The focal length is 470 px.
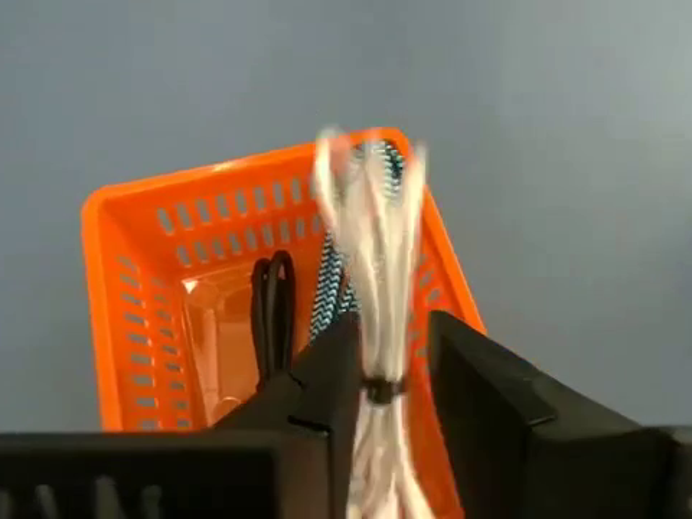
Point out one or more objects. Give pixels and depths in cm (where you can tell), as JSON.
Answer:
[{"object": "teal-green cable", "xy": [330, 289]}, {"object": "white cable", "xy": [369, 216]}, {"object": "black cable", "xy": [273, 294]}, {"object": "orange tray", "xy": [160, 274], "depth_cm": 17.7}, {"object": "dark tie band", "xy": [376, 388]}]

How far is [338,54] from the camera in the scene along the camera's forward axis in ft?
0.81

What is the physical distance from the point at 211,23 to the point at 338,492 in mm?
253

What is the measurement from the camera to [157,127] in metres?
0.23

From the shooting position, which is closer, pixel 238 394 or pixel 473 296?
pixel 238 394

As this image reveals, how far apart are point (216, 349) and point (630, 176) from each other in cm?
21.1

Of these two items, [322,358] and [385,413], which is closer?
[322,358]

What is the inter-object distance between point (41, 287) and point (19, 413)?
0.05 meters

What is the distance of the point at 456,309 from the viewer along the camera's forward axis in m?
0.14

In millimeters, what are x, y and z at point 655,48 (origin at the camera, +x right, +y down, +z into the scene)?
(177, -121, 260)

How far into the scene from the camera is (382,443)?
0.10m

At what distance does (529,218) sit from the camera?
217 mm

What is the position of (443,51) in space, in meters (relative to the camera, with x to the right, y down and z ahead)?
(0.053, -0.113, 0.251)

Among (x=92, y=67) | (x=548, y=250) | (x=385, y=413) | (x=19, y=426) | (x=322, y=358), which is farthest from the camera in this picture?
(x=92, y=67)

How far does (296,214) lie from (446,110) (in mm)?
109

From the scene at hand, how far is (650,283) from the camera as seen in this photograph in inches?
8.16

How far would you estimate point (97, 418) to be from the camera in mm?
176

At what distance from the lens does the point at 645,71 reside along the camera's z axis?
254 millimetres
